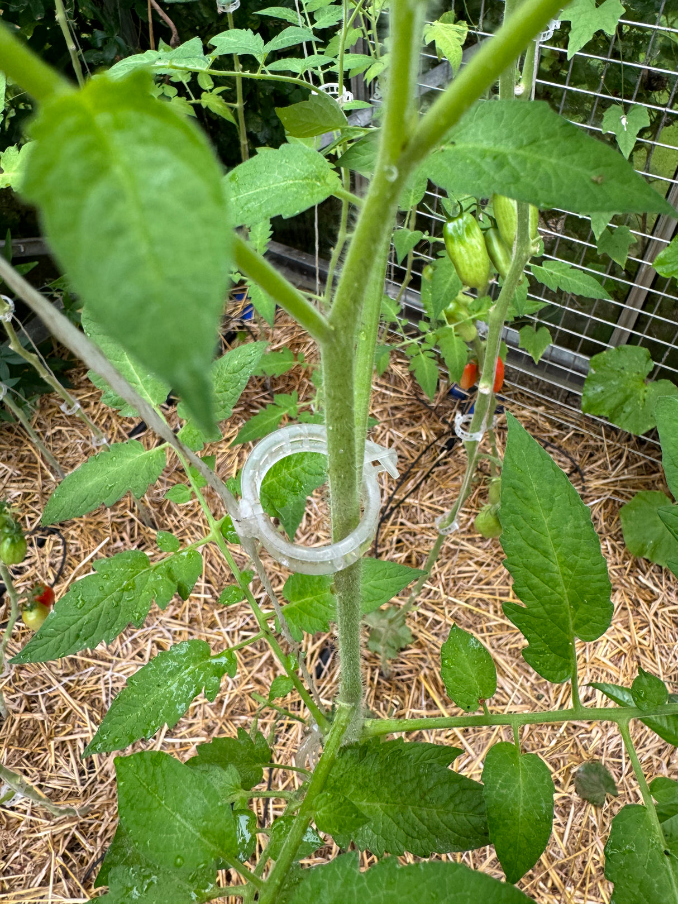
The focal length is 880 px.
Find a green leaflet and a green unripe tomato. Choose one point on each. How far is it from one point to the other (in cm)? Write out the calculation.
Green leaflet: at (138, 223), depth ≈ 17.8 cm
Green unripe tomato: at (467, 250), depth ≈ 56.6 cm
Difference in the image plane ≈ 14.9 cm
Depth difference = 56.6 - 17.8 = 38.8 cm
Distance = √(difference in the image plane² + depth difference²) = √(14.9² + 38.8²) = 41.6 cm
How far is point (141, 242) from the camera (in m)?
0.177
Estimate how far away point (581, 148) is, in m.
0.239
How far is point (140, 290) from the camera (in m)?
0.176
